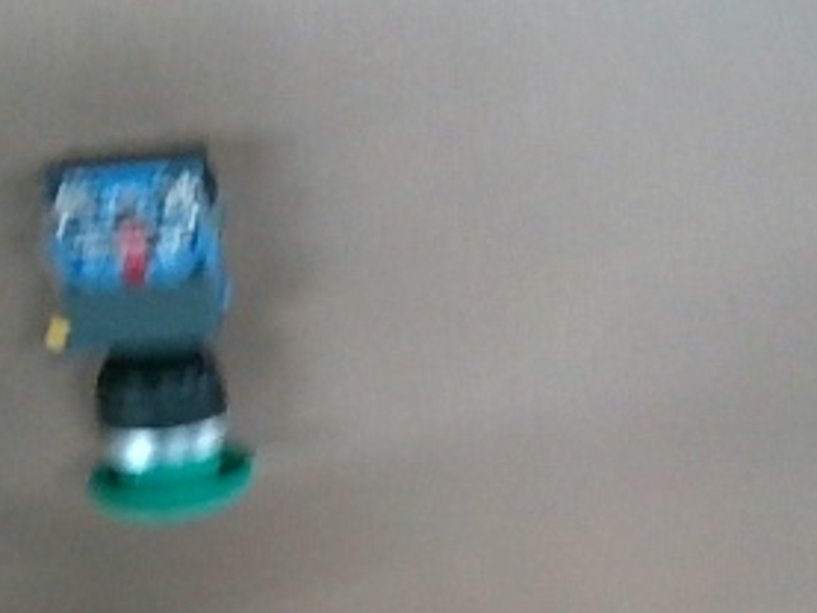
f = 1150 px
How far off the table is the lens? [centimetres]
26.4
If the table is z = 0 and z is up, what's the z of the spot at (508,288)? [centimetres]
0.0
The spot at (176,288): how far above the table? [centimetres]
2.8
